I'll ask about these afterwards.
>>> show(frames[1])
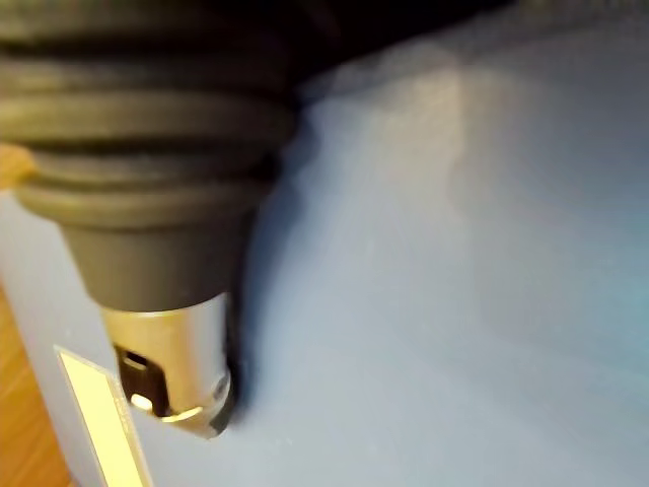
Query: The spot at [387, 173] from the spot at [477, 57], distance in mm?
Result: 29
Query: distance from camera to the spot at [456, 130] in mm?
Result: 61
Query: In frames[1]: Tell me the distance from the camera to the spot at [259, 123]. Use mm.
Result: 66
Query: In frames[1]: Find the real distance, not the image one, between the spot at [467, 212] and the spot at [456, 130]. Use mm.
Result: 18
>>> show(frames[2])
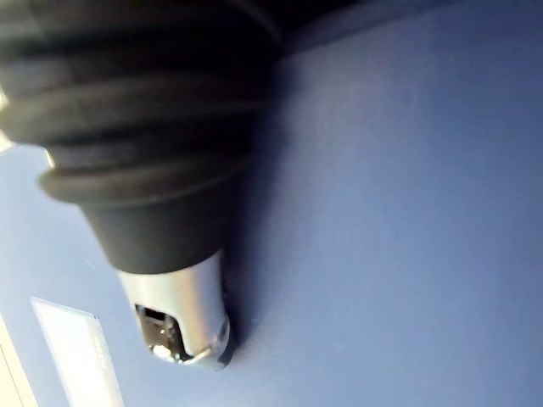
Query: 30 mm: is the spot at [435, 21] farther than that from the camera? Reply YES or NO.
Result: YES
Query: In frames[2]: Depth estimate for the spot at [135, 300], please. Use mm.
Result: 91
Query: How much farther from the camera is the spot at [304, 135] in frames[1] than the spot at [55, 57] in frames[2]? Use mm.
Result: 23
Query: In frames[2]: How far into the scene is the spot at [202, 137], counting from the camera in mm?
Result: 61
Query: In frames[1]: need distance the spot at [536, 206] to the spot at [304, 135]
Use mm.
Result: 52
